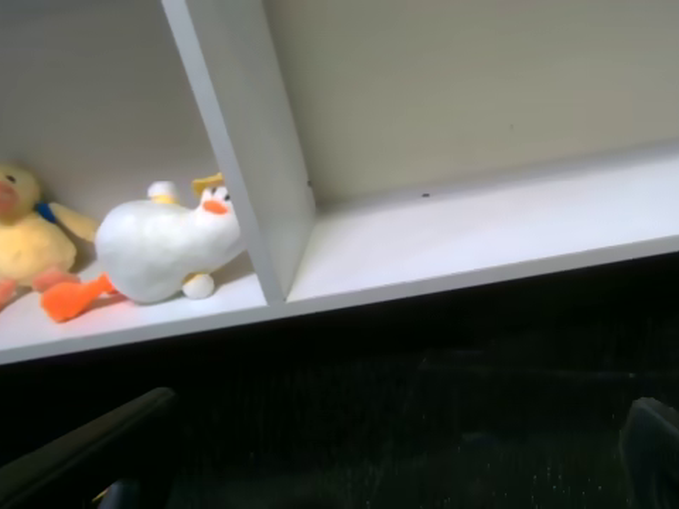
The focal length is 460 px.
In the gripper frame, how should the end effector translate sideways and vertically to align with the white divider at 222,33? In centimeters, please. left 11.6 centimeters, up 6.2 centimeters
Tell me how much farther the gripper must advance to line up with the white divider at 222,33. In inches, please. 9.5 inches
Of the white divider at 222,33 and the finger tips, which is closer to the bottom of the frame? the finger tips
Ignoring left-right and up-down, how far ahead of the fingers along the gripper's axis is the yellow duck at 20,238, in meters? 0.270 meters
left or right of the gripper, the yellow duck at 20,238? left
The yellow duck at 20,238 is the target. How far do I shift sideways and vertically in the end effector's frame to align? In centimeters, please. left 32.8 centimeters, down 9.4 centimeters
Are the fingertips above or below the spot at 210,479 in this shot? above
